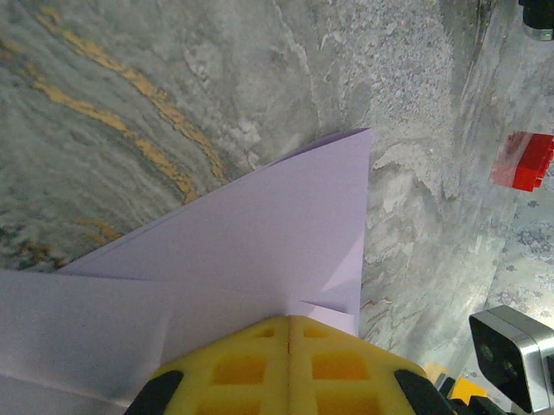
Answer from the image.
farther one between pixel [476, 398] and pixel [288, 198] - Pixel [476, 398].
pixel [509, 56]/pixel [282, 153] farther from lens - Pixel [509, 56].
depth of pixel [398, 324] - 18.7 cm.
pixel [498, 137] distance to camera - 24.4 cm.
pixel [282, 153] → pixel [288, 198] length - 1.2 cm.
